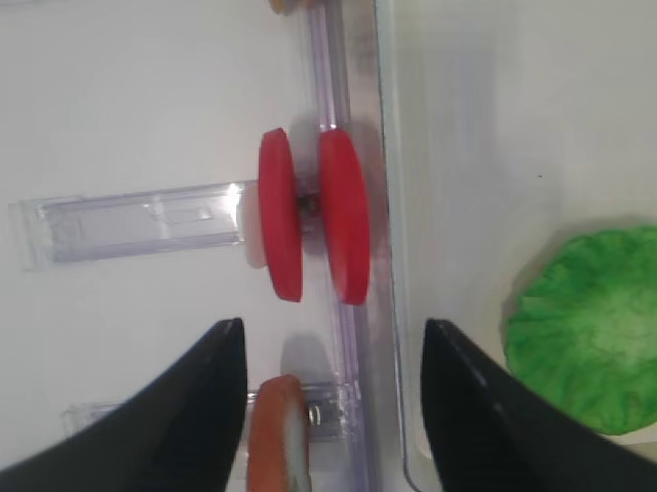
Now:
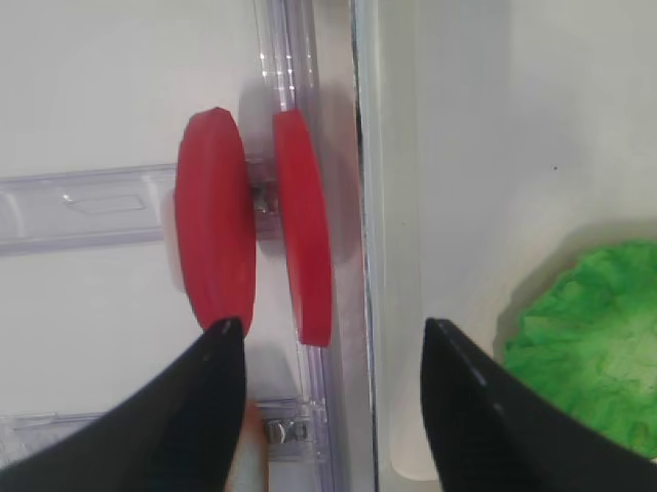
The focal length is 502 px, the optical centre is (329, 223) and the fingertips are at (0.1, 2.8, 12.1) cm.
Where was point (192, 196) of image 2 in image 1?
[270, 192]
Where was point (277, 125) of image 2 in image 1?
[325, 139]
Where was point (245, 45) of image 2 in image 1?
[294, 91]
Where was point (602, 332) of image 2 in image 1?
[588, 309]
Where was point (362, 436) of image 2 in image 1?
[390, 416]
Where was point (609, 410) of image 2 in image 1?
[602, 381]
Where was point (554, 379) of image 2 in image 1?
[552, 353]
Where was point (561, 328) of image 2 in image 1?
[554, 307]
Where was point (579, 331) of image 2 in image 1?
[569, 309]
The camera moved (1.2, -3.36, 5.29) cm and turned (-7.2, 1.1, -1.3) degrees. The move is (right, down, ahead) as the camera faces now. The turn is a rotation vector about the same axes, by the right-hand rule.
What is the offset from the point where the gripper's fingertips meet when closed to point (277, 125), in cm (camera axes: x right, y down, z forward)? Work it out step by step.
In image 1: (325, 139)
Lens distortion: small
Without the rotation = (325, 139) rotated by (7.2, -1.1, 1.3) degrees = (318, 72)
Parallax in y = 72 - 125 = -53 px
Pixels from centre = 72 - 223 = -151 px
Depth = (focal length * move down - pixels from centre * move ahead) / parallax = (502 * (-3.36) - (-151) * 5.29) / (-53) = (-1686.72 - (-798.79)) / (-53) = -887.93 / (-53) = 16.8 cm
Right of the camera = (x - centre x) * depth / focal length = (277 - 329) * 16.8 / 502 = -1.7 cm
Down from the camera = (y - centre y) * depth / focal length = (125 - 223) * 16.8 / 502 = -3.3 cm
Offset = (right, down, depth) - fingertips = (-1.7, -3.3, 16.8) - (0.1, 2.8, 12.1) = (-1.8, -6.1, 4.7) cm
Between the fingers? no
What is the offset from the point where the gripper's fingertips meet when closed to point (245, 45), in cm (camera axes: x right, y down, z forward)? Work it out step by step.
In image 1: (294, 91)
Lens distortion: small
Without the rotation = (294, 91) rotated by (7.2, -1.1, 1.3) degrees = (286, 20)
Parallax in x = 286 - 245 = 41 px
Pixels from centre = 286 - 329 = -43 px
Depth = (focal length * move right - pixels from centre * move ahead) / parallax = (502 * 1.2 - (-43) * 5.29) / 41 = (602.4 - (-227.47)) / 41 = 829.87 / 41 = 20.2 cm
Right of the camera = (x - centre x) * depth / focal length = (245 - 329) * 20.2 / 502 = -3.4 cm
Down from the camera = (y - centre y) * depth / focal length = (45 - 223) * 20.2 / 502 = -7.2 cm
Offset = (right, down, depth) - fingertips = (-3.4, -7.2, 20.2) - (0.1, 2.8, 12.1) = (-3.5, -10.0, 8.1) cm
Between the fingers? no
